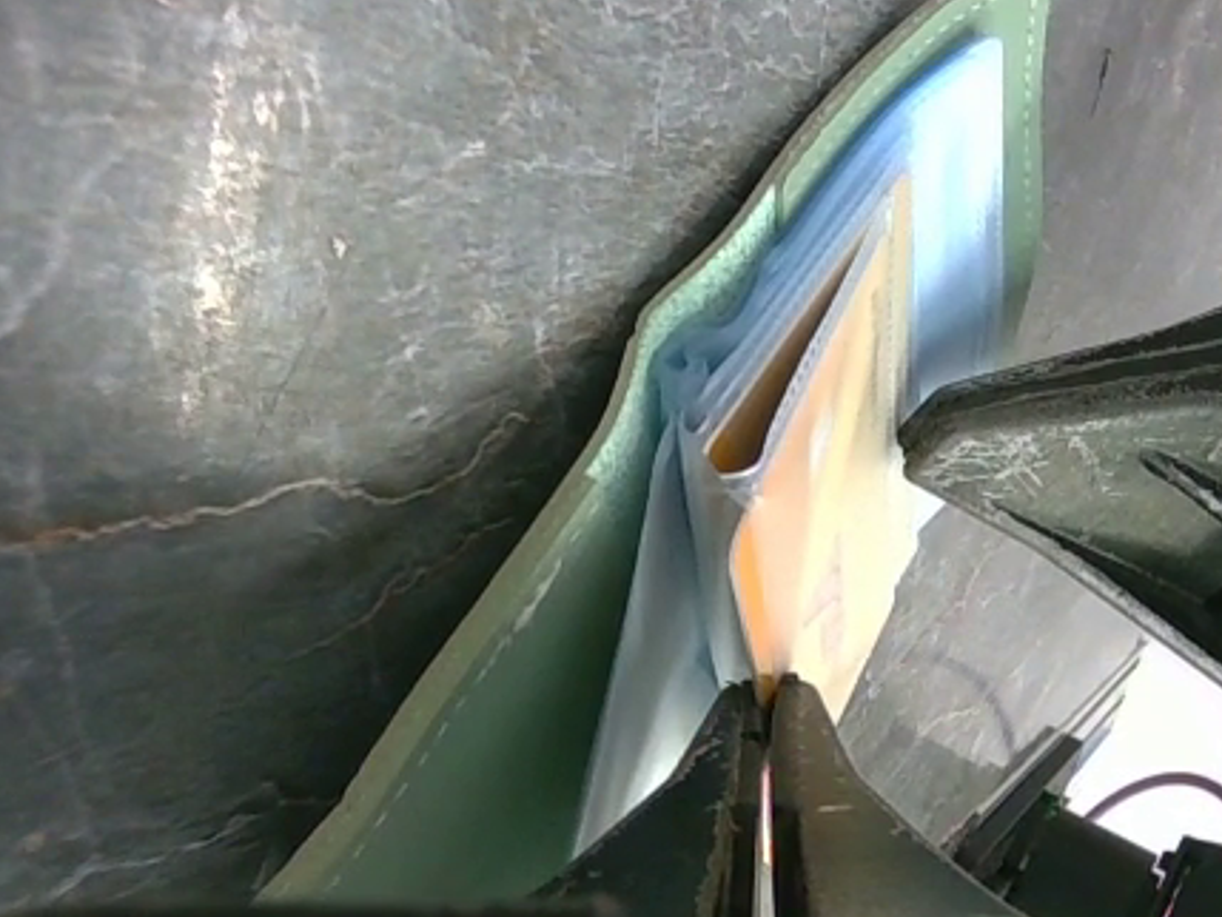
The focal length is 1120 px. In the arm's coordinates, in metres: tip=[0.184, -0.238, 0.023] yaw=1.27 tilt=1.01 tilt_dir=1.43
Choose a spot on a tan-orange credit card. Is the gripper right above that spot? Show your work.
Tan-orange credit card: at (824, 545)
Where the gripper would land: (654, 663)
Offset right in the image ≈ 0.018 m
Offset up in the image ≈ 0.015 m
Image right, in the arm's axes = (cos(yaw), sin(yaw)) = (cos(1.27), sin(1.27)) = (0.296, 0.955)
Image up, in the arm's axes = (-sin(yaw), cos(yaw)) = (-0.955, 0.296)
Move = offset right × image right + offset up × image up = 0.018 × (0.296, 0.955) + 0.015 × (-0.955, 0.296) = (-0.009, 0.022) m
Goal = tip + move = (0.184, -0.238) + (-0.009, 0.022) = (0.175, -0.216) m
Distance to move = √((-0.009)² + 0.022²) = 0.024 m
Lined up (within 0.02 m)? 0.024 ≥ 0.02, so no
